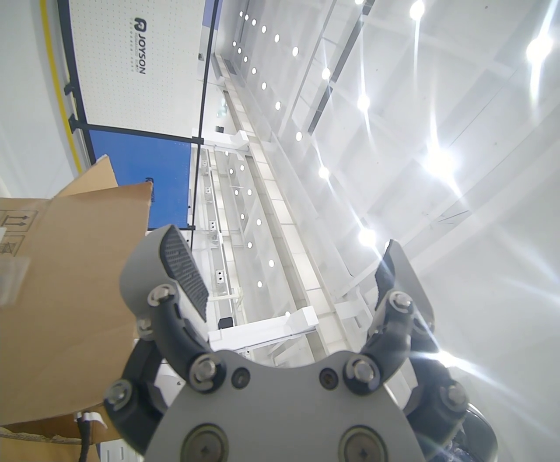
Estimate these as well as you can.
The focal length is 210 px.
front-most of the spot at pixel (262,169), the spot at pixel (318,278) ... The spot at pixel (318,278)
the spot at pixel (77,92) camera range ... 1.58 m
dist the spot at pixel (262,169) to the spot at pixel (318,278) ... 4.70 m
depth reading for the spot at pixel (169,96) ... 1.83 m
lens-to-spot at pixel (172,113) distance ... 1.94 m
